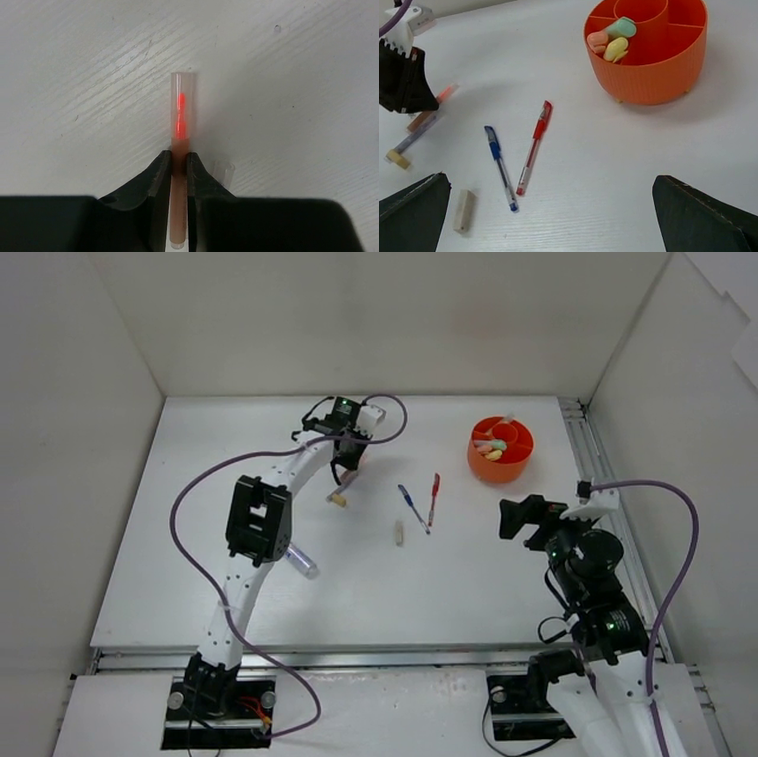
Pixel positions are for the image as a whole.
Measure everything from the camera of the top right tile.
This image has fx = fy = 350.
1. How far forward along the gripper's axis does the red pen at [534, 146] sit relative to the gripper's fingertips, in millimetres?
Roughly 220mm ahead of the tips.
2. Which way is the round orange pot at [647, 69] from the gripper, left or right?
Right, as far as I can tell.
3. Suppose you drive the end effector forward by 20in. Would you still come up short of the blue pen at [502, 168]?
No.
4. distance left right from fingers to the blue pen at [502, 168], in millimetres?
Approximately 66mm left.
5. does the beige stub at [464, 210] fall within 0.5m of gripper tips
Yes.
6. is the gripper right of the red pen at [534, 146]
Yes.
